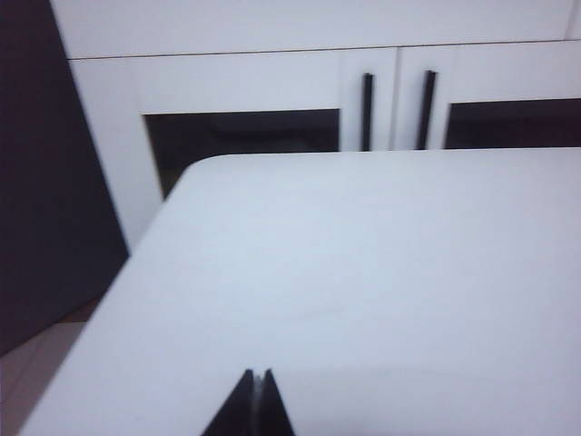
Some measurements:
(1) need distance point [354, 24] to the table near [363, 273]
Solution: 0.319 metres
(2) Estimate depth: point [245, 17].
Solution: 0.480 metres
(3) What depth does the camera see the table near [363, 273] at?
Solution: 0.313 metres
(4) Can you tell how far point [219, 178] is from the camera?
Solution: 0.469 metres
